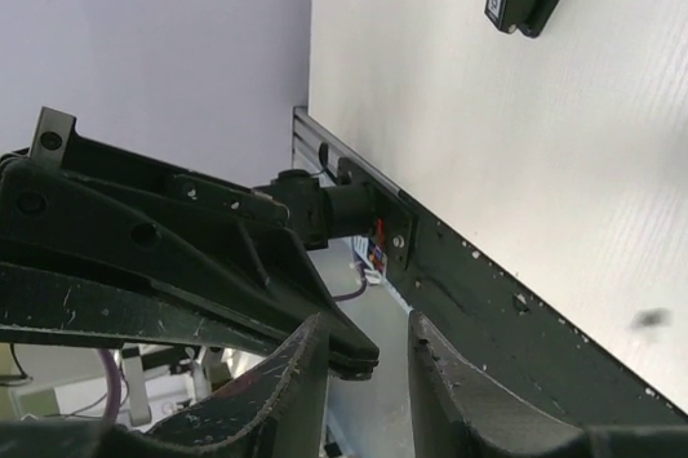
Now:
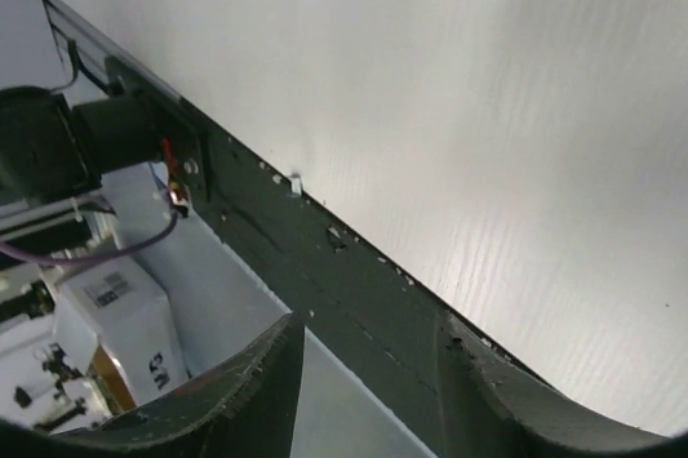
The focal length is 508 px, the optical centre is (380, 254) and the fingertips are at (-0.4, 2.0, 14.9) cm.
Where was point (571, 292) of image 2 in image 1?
out of view
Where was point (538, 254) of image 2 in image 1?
out of view
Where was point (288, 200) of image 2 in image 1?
[482, 271]
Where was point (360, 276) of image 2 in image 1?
[539, 335]
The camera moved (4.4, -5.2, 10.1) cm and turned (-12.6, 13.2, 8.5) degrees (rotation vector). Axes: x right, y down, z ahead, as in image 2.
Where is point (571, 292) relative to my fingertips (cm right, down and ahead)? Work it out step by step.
Match in image 1: out of view, so can't triangulate
Depth by eye ≈ 20.5 cm
Right of the camera = (x − centre x) × depth / focal length = (571 − 380) × 20.5 / 508 = 7.7 cm
Down from the camera = (y − centre y) × depth / focal length = (292 − 254) × 20.5 / 508 = 1.5 cm
From the fingertips = (right, down, depth) − fingertips = (7.7, 1.5, 20.5) − (-0.4, 2.0, 14.9) = (8.1, -0.5, 5.6) cm
If I closed now, would that point be between the fingertips? no
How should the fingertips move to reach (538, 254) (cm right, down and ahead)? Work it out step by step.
Match in image 1: out of view, so can't triangulate
Depth by eye ≈ 21.0 cm
Right of the camera = (x − centre x) × depth / focal length = (538 − 380) × 21.0 / 508 = 6.5 cm
Down from the camera = (y − centre y) × depth / focal length = (254 − 254) × 21.0 / 508 = 0.0 cm
From the fingertips = (right, down, depth) − fingertips = (6.5, 0.0, 21.0) − (-0.4, 2.0, 14.9) = (6.9, -2.0, 6.1) cm
If I closed now, would that point be between the fingertips? no
